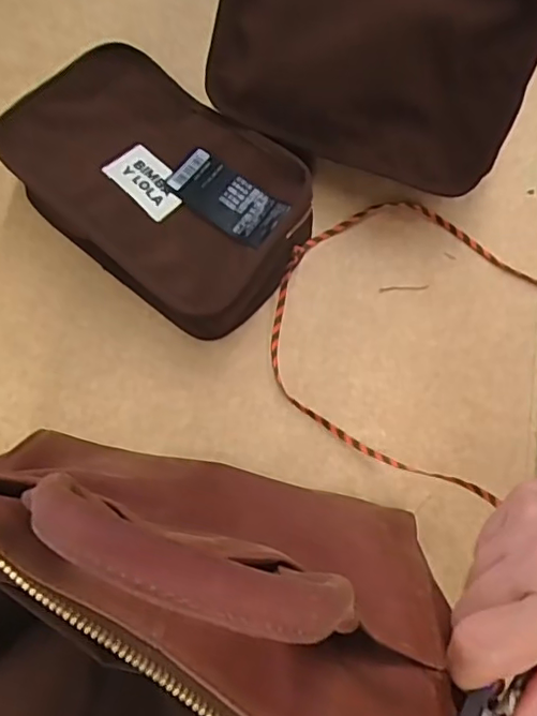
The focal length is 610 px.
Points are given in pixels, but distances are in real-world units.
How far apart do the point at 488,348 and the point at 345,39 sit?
0.215 m

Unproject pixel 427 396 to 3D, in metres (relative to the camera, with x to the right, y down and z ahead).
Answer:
(0.106, 0.025, 0.406)

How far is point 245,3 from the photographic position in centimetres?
37.0

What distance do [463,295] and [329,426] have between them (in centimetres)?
13.1

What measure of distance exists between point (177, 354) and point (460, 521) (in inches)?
8.36

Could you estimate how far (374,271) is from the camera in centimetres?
42.5

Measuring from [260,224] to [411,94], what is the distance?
11.9cm

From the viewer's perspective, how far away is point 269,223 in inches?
15.08

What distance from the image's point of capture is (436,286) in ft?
1.386

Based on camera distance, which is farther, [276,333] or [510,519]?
[276,333]

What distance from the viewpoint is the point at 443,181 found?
385 mm

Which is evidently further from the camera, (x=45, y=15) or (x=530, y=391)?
(x=45, y=15)

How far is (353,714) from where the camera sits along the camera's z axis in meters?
0.210

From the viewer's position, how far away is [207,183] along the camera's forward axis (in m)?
0.394

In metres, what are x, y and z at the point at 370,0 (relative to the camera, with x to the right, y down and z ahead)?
(0.058, -0.205, 0.350)

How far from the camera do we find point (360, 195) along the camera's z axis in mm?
435

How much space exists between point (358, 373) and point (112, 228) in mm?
182

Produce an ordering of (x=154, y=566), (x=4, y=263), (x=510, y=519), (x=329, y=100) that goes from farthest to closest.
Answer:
(x=4, y=263) → (x=329, y=100) → (x=510, y=519) → (x=154, y=566)

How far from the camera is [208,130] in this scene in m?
0.407

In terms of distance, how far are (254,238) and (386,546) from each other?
7.72 inches

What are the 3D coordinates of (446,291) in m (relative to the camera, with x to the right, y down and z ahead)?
(0.123, -0.046, 0.422)

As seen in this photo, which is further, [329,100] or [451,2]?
[329,100]

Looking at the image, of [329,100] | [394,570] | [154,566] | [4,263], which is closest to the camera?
[154,566]
